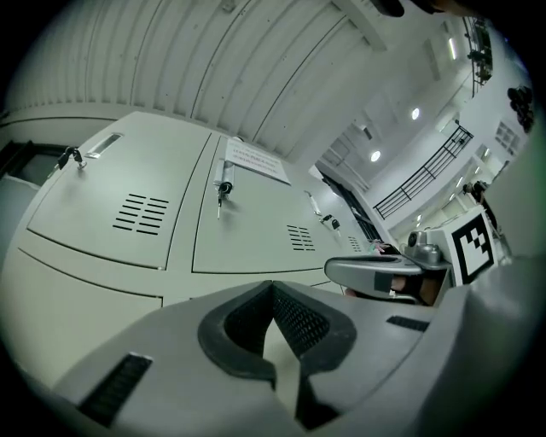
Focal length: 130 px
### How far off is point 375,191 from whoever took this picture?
5.420 m

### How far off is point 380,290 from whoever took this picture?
0.094 m

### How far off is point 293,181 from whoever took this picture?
0.435 m

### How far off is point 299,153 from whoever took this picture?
1.424 m

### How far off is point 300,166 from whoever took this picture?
1.498 m

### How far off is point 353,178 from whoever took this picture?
5.314 m

